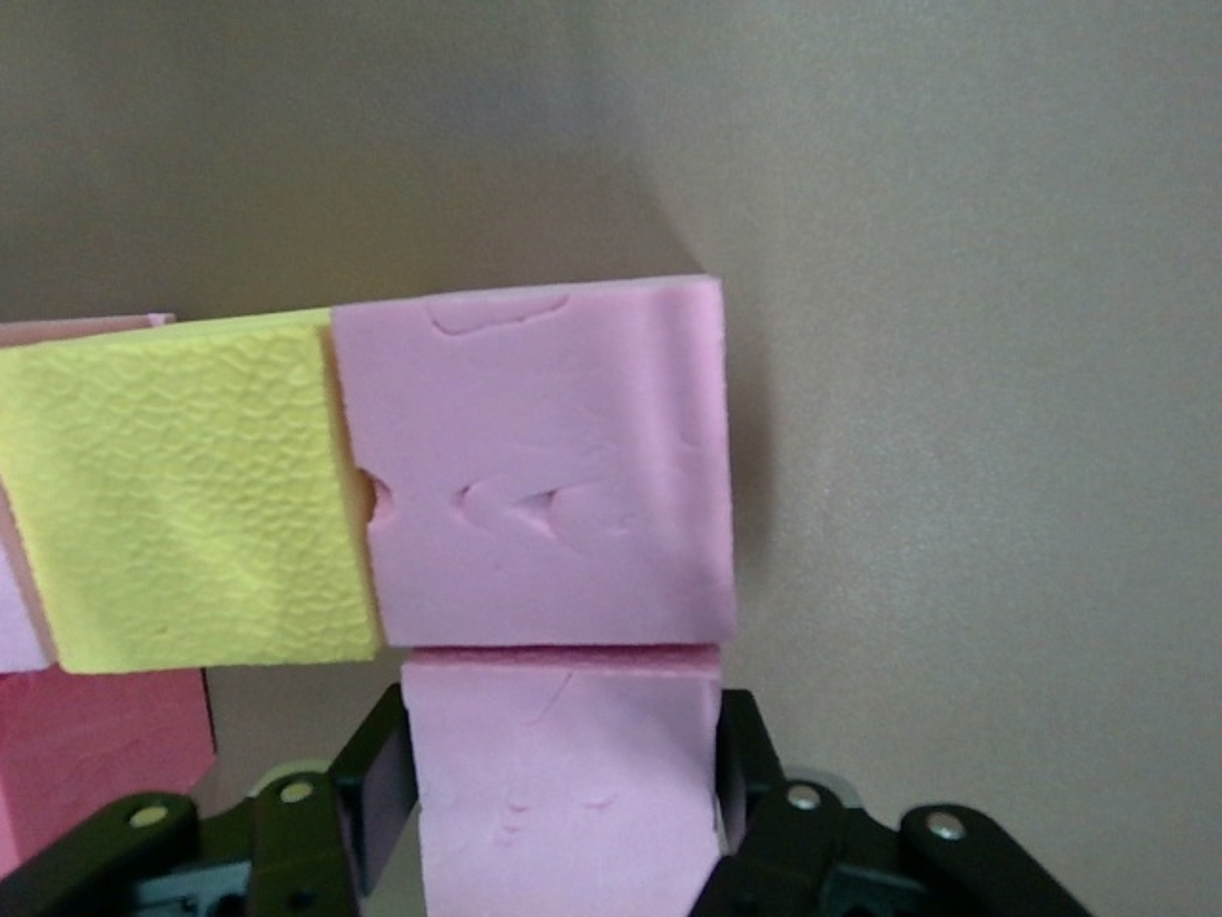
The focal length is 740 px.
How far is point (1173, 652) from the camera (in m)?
0.174
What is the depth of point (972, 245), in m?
0.156
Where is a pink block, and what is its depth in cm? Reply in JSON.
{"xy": [556, 799], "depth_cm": 13.7}
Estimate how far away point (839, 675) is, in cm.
18.6
